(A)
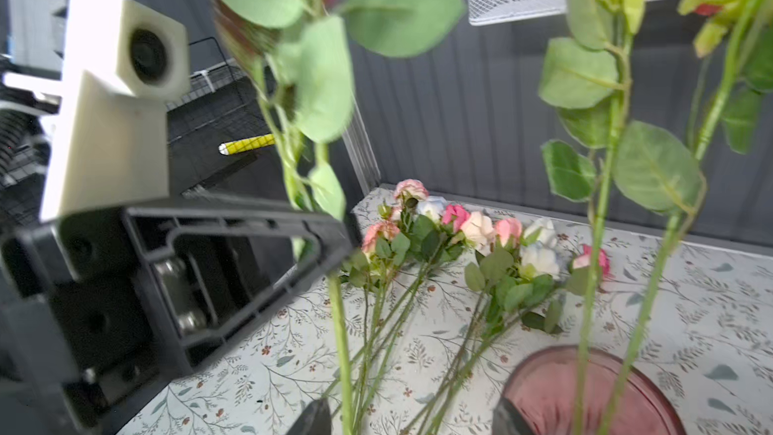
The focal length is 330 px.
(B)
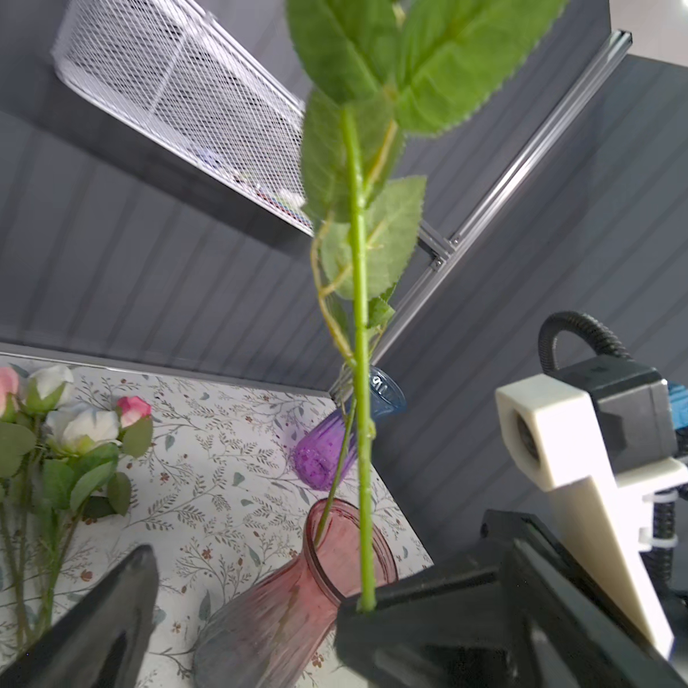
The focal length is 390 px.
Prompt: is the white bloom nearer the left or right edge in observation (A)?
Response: right

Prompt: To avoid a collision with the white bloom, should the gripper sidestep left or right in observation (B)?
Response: right

